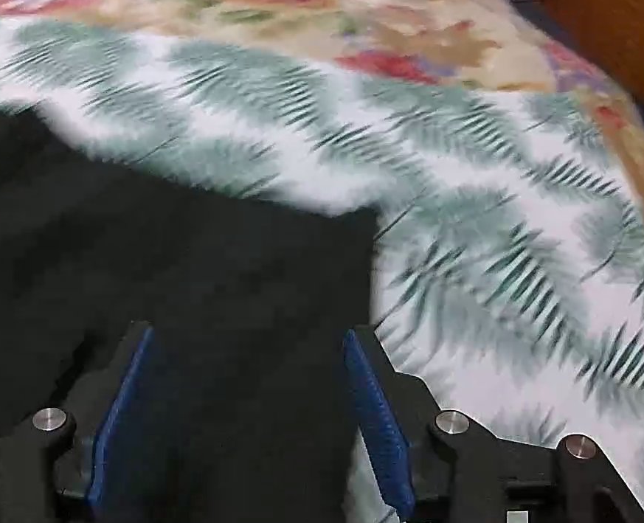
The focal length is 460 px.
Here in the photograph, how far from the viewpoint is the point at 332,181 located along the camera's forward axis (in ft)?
1.124

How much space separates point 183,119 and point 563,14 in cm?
126.7

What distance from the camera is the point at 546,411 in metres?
0.243

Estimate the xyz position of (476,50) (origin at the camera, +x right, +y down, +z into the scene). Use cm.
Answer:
(23.5, -29.5, 58.0)

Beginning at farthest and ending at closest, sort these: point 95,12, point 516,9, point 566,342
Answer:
point 516,9 → point 95,12 → point 566,342

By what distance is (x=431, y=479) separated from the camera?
0.236 feet

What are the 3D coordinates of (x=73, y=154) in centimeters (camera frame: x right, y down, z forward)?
(-17.5, -7.4, 28.0)

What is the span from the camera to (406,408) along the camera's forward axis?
9.0 centimetres

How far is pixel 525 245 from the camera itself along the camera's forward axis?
332 millimetres

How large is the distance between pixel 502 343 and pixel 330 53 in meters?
0.398

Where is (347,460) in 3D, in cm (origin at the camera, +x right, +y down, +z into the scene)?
(1.5, 9.5, 20.1)

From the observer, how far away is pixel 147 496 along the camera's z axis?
16.1 centimetres

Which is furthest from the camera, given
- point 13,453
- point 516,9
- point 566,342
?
point 516,9

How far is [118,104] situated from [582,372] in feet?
1.382

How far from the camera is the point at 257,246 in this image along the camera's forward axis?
264mm

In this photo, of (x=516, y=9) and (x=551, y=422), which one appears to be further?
(x=516, y=9)

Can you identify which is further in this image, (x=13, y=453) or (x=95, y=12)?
(x=95, y=12)

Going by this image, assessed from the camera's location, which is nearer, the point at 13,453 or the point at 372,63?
the point at 13,453

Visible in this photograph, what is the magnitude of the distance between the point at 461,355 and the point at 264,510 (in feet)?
0.484

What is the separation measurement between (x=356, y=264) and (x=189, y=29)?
39.2 cm

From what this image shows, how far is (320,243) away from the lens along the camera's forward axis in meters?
0.277

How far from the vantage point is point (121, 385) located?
8.8 cm

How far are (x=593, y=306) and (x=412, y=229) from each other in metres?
0.155
